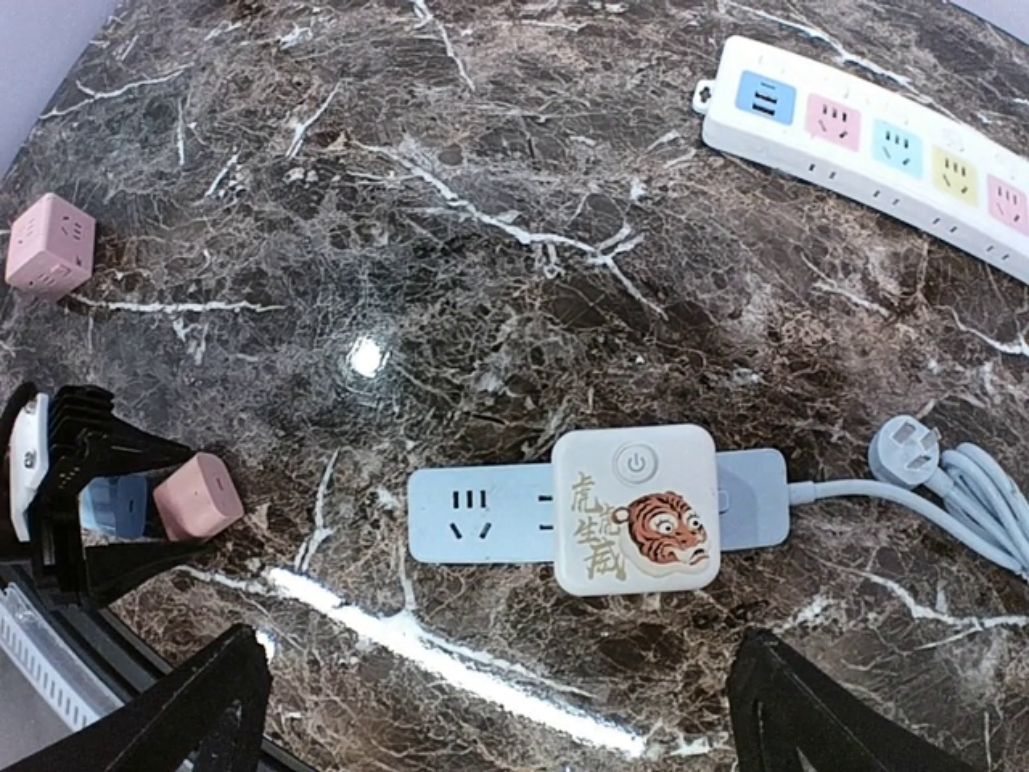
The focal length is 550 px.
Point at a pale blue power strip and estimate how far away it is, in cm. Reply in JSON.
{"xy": [470, 513], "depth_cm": 24.3}
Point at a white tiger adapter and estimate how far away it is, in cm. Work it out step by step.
Location: (634, 489)
Endpoints: (632, 428), (639, 592)
Size in pixels = √((639 − 632)² + (592 − 428)²) = 164 px
Physical size ≈ 5.5 cm
Distance = focal length × physical size / size in pixels = 550 × 5.5 / 164 = 18.4 cm
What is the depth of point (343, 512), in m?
0.28
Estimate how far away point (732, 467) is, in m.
0.23
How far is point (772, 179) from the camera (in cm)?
28.0
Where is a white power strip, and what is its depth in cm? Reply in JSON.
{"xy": [783, 111], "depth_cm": 25.6}
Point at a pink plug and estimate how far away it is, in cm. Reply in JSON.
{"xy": [55, 234], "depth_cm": 32.2}
